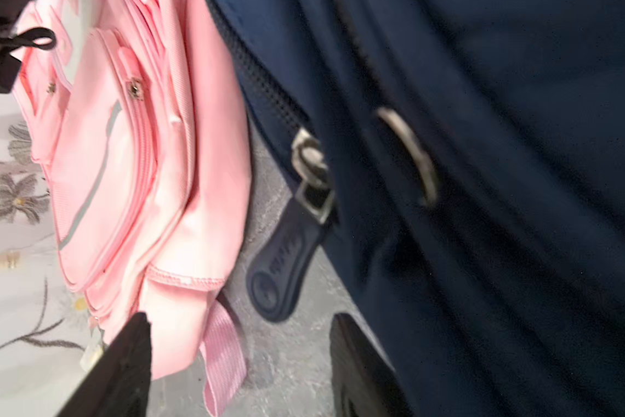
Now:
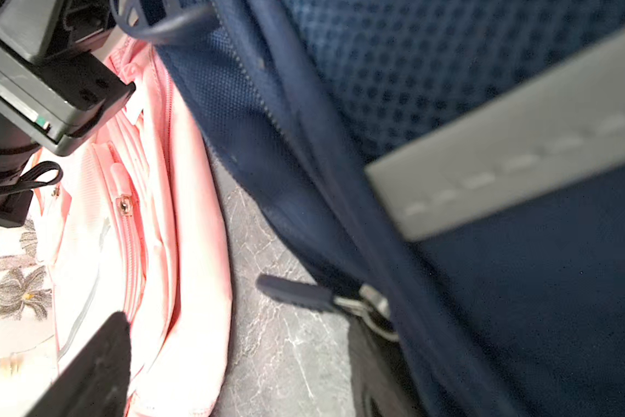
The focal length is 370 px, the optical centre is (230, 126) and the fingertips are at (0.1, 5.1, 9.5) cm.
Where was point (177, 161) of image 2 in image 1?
[195, 39]
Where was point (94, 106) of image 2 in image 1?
out of view
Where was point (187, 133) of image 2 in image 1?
[204, 13]
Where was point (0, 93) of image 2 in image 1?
out of view
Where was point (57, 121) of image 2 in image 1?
out of view
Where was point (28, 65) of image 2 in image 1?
out of view
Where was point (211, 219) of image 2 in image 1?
[232, 99]
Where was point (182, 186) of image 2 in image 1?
[201, 64]
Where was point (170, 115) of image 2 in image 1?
out of view
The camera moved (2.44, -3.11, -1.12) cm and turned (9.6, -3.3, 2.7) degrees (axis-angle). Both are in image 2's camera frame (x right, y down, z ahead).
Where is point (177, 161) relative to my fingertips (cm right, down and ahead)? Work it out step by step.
In image 1: (195, 39)
Lens distortion: small, but non-square pixels can throw off triangulation
Depth by eye ≈ 23.4 cm
Right of the camera = (x - centre x) × depth / focal length = (177 - 230) × 23.4 / 370 = -3.4 cm
Down from the camera = (y - centre y) × depth / focal length = (161 - 126) × 23.4 / 370 = 2.2 cm
From the fingertips = (right, down, depth) - fingertips = (-3.4, 2.2, 23.4) - (0.1, 5.1, 9.5) = (-3.5, -2.9, 13.9) cm
Would the fingertips close on that exact spot? no
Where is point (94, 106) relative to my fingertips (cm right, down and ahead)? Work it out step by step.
In image 1: out of view, so can't triangulate
Depth by eye ≈ 15.2 cm
Right of the camera = (x - centre x) × depth / focal length = (94 - 230) × 15.2 / 370 = -5.6 cm
Down from the camera = (y - centre y) × depth / focal length = (106 - 126) × 15.2 / 370 = -0.8 cm
From the fingertips = (right, down, depth) - fingertips = (-5.6, -0.8, 15.2) - (0.1, 5.1, 9.5) = (-5.7, -5.9, 5.7) cm
Would the fingertips close on that exact spot? no
